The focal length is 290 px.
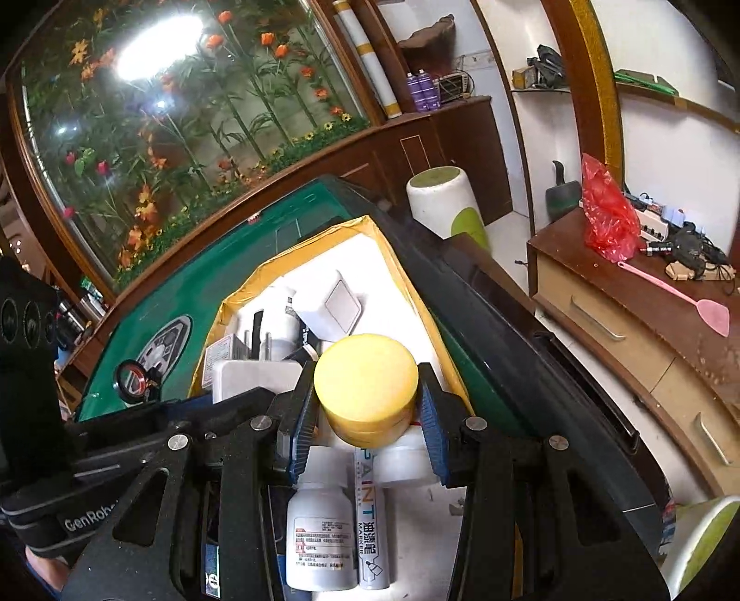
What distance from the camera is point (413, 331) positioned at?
181 mm

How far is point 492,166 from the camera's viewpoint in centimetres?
135.1

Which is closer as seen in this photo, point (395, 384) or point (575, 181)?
point (395, 384)

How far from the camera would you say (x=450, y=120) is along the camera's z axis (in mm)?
1150

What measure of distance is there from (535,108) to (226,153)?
1.417 meters

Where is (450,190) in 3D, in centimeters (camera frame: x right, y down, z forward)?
(33.6, -44.8, 104.1)

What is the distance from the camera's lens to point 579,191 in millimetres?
870

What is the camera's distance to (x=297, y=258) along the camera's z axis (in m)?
0.277

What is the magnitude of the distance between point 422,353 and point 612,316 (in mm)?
778

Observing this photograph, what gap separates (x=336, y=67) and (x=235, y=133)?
60.9cm

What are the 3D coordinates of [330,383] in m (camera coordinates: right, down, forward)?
(-0.013, 0.030, 0.102)

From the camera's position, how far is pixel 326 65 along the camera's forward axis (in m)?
1.058

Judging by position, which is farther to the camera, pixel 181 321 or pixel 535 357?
pixel 181 321

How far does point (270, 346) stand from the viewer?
21.3 centimetres

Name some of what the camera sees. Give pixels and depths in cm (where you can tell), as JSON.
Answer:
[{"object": "grey round emblem", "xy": [162, 345], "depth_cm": 39.6}, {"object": "white bottle", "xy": [322, 523]}, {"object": "paint marker", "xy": [368, 513], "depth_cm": 11.2}, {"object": "yellow jar", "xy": [366, 386], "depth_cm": 10.1}]

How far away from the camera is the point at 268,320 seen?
0.239 metres

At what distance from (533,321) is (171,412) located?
0.234 m
